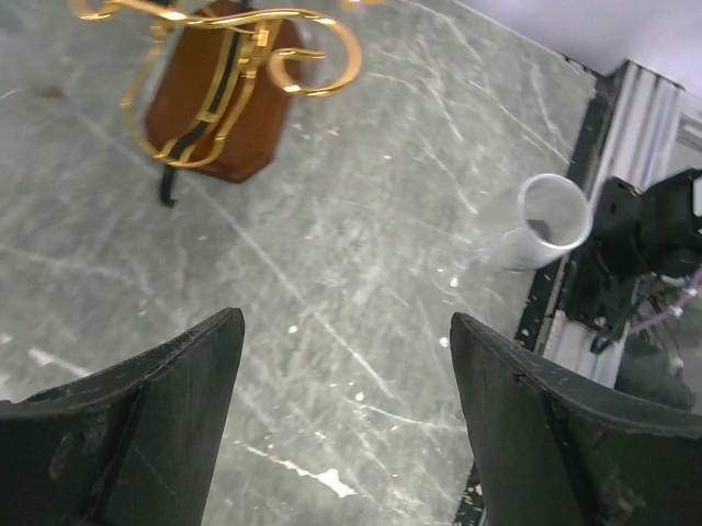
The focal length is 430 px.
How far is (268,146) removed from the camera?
46.0 centimetres

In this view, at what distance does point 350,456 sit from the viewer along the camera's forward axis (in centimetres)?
41.5

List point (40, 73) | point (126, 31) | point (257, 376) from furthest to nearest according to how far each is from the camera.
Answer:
point (126, 31) → point (40, 73) → point (257, 376)

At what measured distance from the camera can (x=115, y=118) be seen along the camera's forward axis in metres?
0.451

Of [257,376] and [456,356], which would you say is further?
[257,376]

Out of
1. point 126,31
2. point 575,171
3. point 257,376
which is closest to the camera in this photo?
point 257,376

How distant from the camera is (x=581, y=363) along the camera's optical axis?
480mm

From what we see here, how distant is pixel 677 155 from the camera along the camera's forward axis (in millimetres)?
602

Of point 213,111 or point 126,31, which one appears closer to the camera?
point 213,111

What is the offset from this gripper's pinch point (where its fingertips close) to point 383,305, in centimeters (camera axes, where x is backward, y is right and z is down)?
(-30.6, 3.4, 2.3)

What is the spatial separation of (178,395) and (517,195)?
281 millimetres

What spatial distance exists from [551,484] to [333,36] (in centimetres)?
54.9

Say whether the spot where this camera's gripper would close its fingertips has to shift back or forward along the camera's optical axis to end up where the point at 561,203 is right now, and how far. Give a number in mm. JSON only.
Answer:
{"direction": "forward", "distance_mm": 180}

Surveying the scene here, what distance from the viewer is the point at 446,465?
429 mm

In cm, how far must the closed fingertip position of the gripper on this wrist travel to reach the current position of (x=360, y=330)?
29.9

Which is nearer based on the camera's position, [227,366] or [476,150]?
[227,366]

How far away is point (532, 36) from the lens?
23.79 inches

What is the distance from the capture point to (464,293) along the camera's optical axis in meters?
0.475

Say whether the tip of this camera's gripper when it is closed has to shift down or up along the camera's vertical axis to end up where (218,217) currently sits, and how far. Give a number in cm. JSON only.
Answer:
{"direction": "up", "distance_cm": 6.9}

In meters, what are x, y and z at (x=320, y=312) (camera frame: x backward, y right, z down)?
(-0.442, -0.030, 0.048)

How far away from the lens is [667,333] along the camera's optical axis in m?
0.562

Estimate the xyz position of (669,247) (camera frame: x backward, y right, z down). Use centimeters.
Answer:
(-39.4, 29.6, -1.7)

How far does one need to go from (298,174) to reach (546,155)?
313 millimetres

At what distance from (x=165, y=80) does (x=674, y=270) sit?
54.9cm

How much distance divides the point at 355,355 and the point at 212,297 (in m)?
0.155

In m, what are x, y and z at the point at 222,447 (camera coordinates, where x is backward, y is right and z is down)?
(-0.396, -0.119, 0.169)

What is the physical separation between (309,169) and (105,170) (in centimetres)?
21.0
